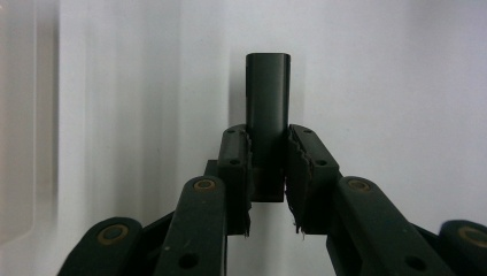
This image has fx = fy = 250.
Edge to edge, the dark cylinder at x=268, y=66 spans 0.015 m.
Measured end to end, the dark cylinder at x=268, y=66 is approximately 0.054 m.
